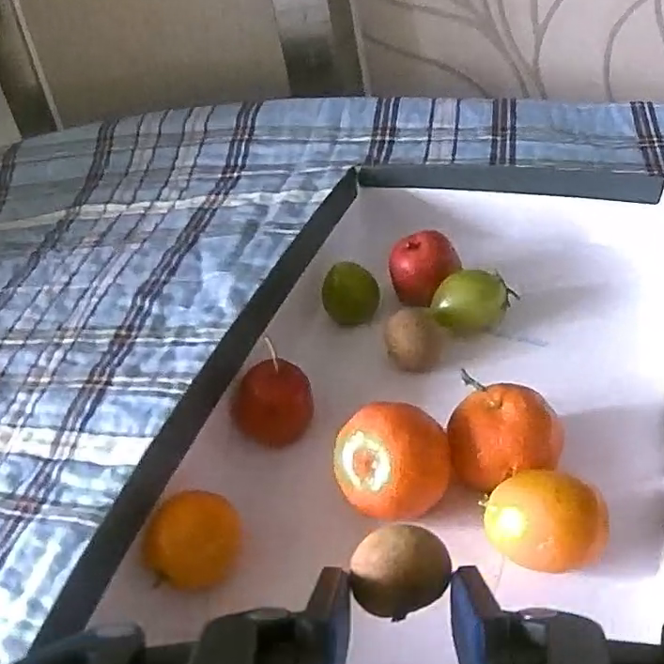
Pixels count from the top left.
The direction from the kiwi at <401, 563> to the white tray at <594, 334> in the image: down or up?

up

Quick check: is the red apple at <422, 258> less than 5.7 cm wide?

yes

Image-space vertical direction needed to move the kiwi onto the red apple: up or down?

up

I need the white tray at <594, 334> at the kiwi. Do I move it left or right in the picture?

left

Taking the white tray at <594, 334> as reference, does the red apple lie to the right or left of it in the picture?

left

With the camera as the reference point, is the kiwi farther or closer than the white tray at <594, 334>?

closer

